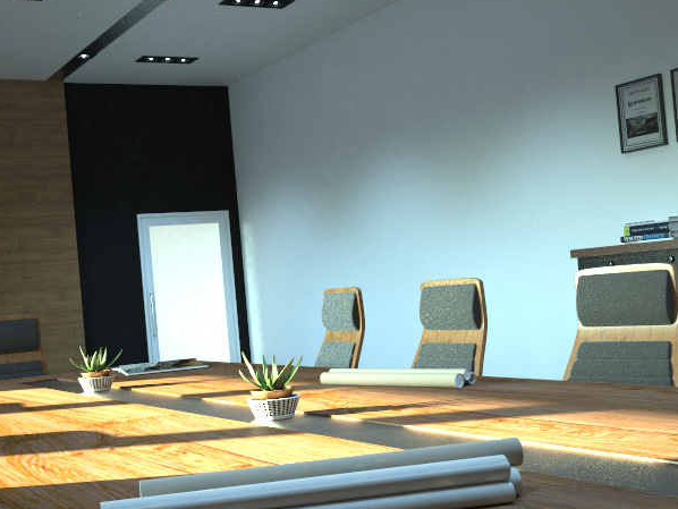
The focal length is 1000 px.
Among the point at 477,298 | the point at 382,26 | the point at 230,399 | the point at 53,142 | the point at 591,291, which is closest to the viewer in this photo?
the point at 230,399

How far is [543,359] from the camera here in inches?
318

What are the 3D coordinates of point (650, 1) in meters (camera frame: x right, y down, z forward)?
(2.10, -1.71, 7.01)

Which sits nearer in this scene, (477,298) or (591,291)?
(591,291)

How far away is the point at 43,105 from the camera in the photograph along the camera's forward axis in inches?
438

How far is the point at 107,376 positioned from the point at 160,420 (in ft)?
3.91

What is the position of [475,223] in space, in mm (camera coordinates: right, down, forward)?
(1157, -259, 8669)

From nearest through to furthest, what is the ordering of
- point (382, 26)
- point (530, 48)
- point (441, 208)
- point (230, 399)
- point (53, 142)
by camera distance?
point (230, 399) < point (530, 48) < point (441, 208) < point (382, 26) < point (53, 142)

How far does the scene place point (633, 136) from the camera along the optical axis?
7.17 m

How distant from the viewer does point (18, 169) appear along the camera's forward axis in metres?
10.9

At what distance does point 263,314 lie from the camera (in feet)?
39.5

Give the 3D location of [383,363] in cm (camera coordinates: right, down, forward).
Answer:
(44, 108, 996)

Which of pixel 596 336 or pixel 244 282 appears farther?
pixel 244 282

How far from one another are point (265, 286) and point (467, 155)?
13.1ft

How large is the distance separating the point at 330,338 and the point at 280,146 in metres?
6.71

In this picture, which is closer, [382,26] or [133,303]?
[382,26]

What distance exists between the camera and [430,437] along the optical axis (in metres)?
2.20

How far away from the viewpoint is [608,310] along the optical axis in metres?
3.56

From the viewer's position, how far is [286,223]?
11.5m

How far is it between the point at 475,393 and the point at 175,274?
9388mm

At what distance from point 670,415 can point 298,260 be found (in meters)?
9.11

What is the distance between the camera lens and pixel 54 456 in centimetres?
230

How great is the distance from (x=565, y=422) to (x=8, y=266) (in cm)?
950
